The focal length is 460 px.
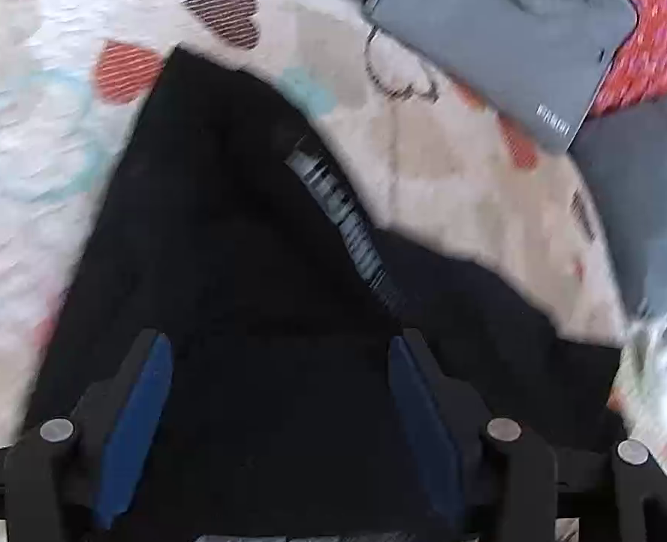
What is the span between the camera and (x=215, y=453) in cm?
19.3

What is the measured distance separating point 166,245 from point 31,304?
0.070 meters

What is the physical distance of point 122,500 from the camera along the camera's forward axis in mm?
68

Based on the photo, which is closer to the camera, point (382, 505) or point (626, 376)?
point (382, 505)

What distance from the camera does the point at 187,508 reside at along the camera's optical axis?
0.175 m

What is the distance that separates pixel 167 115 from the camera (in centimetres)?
23.2

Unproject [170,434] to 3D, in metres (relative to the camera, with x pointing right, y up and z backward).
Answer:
(-0.069, -0.074, -0.185)

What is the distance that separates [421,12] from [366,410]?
16.94 inches

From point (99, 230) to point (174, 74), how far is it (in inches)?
4.33

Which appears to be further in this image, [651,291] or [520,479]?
[651,291]

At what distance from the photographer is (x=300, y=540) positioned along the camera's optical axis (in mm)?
196

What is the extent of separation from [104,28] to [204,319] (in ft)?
0.698

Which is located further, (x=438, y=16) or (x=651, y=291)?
(x=651, y=291)

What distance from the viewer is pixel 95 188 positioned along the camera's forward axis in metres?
0.212

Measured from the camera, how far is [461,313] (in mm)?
313

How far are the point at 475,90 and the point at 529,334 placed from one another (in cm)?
32.8

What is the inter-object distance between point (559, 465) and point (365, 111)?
0.356 m

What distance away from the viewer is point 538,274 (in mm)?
449

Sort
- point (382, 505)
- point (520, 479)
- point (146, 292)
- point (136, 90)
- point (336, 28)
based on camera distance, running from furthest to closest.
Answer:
point (336, 28) > point (136, 90) > point (382, 505) > point (146, 292) > point (520, 479)

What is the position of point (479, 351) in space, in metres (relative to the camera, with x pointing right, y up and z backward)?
(0.104, -0.058, -0.315)

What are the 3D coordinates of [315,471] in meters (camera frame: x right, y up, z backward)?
(-0.007, -0.099, -0.213)

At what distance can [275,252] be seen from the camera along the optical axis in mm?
245

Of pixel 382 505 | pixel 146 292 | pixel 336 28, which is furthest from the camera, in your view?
pixel 336 28
